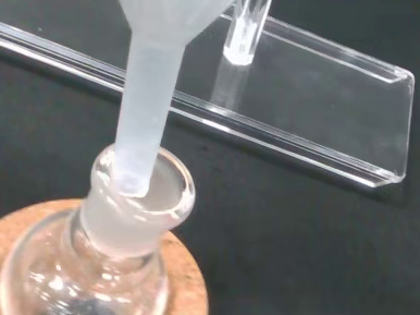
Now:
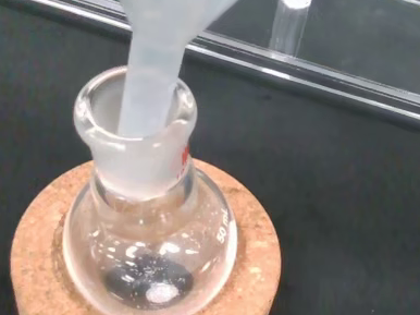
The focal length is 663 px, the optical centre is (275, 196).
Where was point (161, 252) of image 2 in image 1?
[96, 298]
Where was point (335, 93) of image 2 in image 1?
[270, 148]
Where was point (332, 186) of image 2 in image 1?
[262, 238]
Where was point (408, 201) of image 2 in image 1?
[331, 255]
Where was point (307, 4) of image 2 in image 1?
[249, 62]
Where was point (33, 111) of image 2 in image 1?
out of view
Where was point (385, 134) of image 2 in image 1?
[314, 190]
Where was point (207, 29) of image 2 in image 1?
hidden
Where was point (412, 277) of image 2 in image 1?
out of view
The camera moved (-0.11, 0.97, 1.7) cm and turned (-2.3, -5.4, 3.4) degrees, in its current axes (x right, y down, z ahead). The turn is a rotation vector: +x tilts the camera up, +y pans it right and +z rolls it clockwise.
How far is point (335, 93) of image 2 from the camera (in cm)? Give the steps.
In image 1: (270, 148)
Lens distortion: small
With the camera's turn undone = (270, 148) rotated by (2.3, 5.4, -3.4) degrees = (329, 119)
Shift in y = 119 - 93 = 26 px
Pixels from centre = 119 - 196 = -77 px
Depth = (focal length × move down - pixels from centre × move ahead) / shift = (663 × 0.97 - (-77) × 1.7) / 26 = (643.11 - (-130.9)) / 26 = 774.01 / 26 = 29.8 cm
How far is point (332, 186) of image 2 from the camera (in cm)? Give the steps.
In image 1: (262, 238)
Lens distortion: small
With the camera's turn undone = (262, 238) rotated by (2.3, 5.4, -3.4) degrees = (326, 210)
Shift in y = 210 - 186 = 24 px
Pixels from centre = 210 - 196 = 14 px
Depth = (focal length × move down - pixels from centre × move ahead) / shift = (663 × 0.97 - 14 × 1.7) / 24 = (643.11 - 23.8) / 24 = 619.31 / 24 = 25.8 cm
